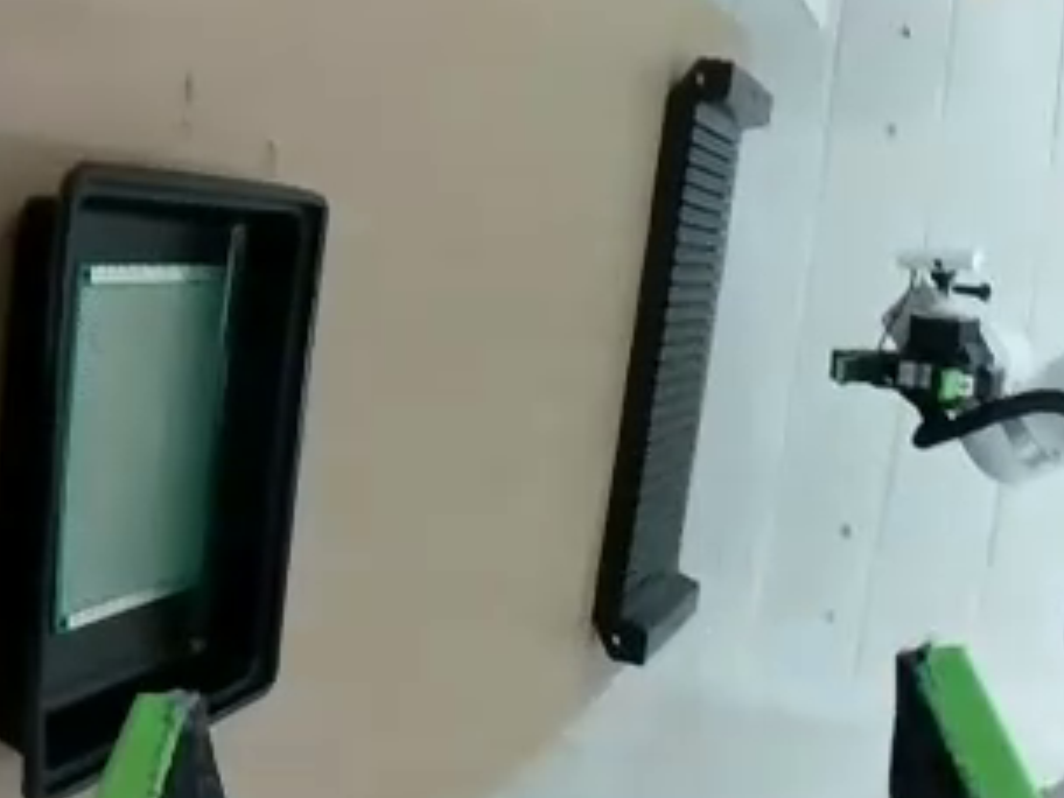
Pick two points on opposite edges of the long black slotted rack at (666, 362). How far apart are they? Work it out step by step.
Actual size ≈ 47.9 cm
Edge pixels: (634, 664), (723, 62)
Apparent size = √((723 - 634)² + (664 - 62)²) = 609 px
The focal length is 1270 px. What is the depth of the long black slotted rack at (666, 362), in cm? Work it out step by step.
Distance from the camera = focal length · actual size / apparent size = 1270 · 47.9 / 609 = 99.9 cm
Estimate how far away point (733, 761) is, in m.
2.102
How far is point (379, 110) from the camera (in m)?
0.533
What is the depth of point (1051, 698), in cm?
193.0
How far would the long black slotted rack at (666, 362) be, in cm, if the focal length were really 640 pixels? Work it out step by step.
Distance from the camera = focal length · actual size / apparent size = 640 · 47.9 / 609 = 50.3 cm
